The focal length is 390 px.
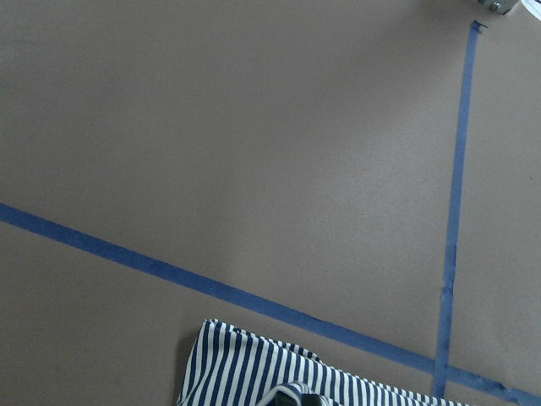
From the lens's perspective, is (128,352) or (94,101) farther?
(94,101)

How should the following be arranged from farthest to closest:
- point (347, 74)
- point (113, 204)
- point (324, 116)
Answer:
point (347, 74) > point (324, 116) > point (113, 204)

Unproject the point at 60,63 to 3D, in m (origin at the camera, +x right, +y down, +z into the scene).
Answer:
(-0.153, -0.103, 0.285)

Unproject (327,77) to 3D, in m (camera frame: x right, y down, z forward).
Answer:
(0.049, -0.110, 0.340)

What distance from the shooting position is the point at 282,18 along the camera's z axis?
13.84 inches

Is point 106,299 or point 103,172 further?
point 103,172

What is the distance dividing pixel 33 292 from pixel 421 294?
0.26 meters

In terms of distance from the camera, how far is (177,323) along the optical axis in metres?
0.24

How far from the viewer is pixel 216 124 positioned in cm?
29.8

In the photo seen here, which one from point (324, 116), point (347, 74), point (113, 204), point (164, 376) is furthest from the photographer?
point (347, 74)

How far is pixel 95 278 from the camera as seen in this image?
9.45 inches

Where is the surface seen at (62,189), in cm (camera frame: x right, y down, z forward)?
(-13.5, -1.1, 25.4)

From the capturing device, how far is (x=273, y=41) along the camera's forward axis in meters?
0.34

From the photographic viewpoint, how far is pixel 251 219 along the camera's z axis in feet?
0.91

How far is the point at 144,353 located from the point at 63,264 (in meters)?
0.07

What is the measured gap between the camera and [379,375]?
26.0 cm

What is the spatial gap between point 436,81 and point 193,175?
0.814ft

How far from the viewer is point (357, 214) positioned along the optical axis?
0.982 feet

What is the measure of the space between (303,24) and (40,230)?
0.27 meters

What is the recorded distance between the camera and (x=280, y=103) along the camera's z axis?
12.52 inches

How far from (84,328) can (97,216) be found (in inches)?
2.73

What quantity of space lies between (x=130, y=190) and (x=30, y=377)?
0.12 metres

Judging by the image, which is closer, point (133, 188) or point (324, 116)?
point (133, 188)
